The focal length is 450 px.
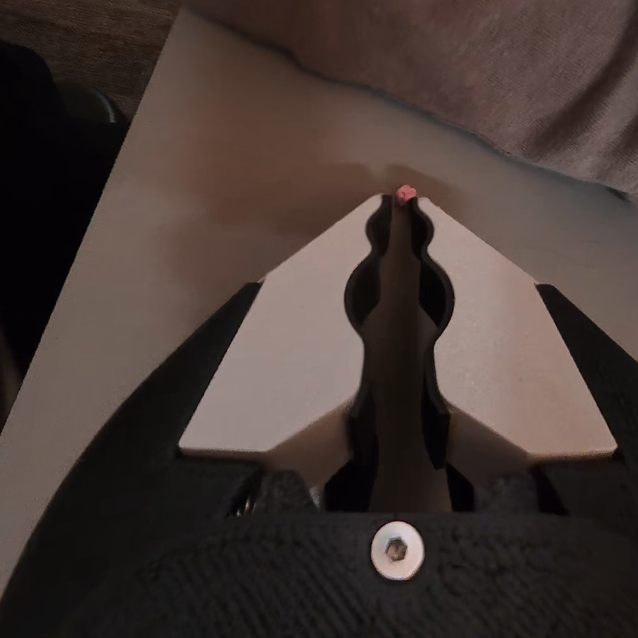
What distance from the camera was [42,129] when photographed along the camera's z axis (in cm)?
26.4

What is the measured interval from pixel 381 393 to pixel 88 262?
0.10m

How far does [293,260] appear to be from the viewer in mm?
107

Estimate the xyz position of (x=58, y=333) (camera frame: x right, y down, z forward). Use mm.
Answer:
(-72, 2, 149)

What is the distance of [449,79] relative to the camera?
0.415ft

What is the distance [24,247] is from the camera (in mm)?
237

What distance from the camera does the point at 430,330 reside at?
0.471ft

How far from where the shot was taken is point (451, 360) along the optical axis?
78mm

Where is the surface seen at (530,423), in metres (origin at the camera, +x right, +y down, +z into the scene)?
(0.033, 0.015, 0.067)

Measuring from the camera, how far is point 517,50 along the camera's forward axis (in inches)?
4.33

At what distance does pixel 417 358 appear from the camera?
0.14 metres

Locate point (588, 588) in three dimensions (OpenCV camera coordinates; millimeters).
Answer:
(29, 28, 48)

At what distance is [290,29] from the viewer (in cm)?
14.2
